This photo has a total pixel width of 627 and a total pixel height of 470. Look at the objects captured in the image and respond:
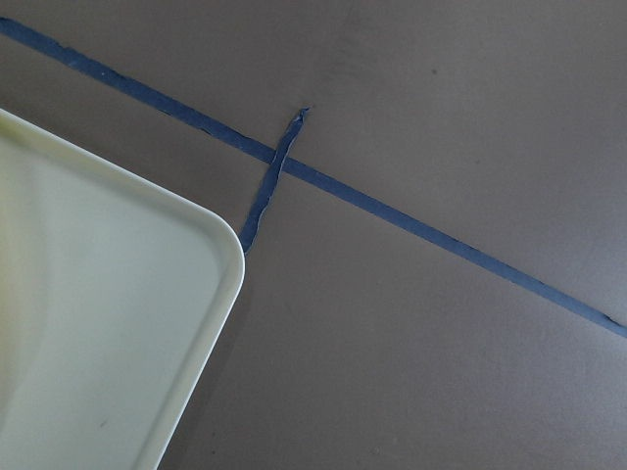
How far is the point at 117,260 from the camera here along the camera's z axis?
0.248 metres

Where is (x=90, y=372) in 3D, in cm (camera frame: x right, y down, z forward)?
(-11.8, 7.1, 24.0)

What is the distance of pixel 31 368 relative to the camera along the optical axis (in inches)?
9.14

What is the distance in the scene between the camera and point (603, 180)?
0.371 metres

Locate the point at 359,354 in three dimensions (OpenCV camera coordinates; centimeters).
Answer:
(2.9, 7.6, 29.3)

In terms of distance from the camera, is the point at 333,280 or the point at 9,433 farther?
the point at 333,280

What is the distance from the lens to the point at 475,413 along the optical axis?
31.8cm

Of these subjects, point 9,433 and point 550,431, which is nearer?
point 9,433

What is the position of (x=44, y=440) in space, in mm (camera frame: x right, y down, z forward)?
(-138, 104, 232)

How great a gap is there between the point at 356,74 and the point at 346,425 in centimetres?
22.8

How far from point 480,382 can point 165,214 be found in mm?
240

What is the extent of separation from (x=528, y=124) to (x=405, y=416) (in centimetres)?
23.5

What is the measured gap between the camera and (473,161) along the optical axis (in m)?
0.331

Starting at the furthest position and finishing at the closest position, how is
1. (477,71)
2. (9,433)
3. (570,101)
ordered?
(570,101) > (477,71) > (9,433)

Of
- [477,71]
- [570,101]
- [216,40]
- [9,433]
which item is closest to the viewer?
[9,433]

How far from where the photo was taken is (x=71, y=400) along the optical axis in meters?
0.237

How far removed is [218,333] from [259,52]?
17.3 cm

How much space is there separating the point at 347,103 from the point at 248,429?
0.700 ft

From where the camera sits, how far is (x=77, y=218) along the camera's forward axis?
243 millimetres

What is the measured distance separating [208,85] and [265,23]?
0.184 feet

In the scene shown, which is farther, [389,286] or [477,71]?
[477,71]

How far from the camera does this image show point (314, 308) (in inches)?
11.25

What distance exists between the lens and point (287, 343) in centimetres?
27.9
